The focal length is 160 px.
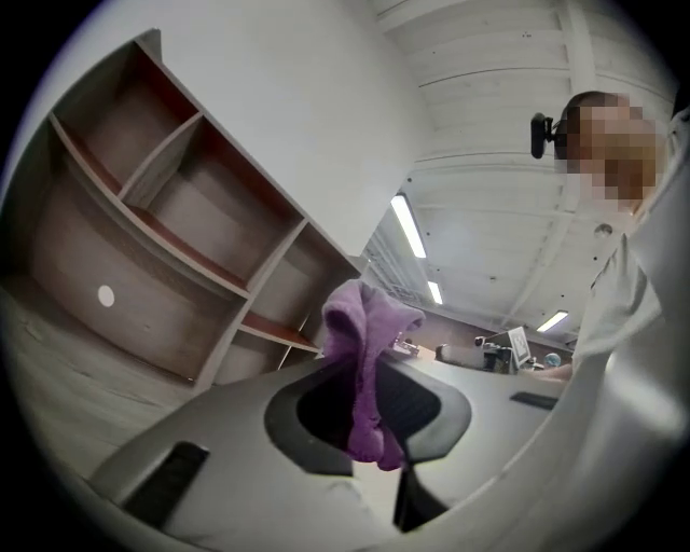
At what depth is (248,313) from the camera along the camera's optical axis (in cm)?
43.2

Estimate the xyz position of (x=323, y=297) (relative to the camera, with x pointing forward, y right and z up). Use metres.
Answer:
(0.645, -0.102, -0.092)

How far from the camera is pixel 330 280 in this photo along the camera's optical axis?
25.10 inches

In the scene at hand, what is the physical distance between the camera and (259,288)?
0.33 meters

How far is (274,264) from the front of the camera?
344 mm

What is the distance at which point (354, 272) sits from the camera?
1.830 feet

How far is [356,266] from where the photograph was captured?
544 mm

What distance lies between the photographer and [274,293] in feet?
1.63

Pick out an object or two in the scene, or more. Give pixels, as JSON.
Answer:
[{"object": "cloth", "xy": [366, 361]}]

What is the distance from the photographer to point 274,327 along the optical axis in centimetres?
45.8

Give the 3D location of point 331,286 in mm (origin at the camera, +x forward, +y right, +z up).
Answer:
(628, -70, -47)
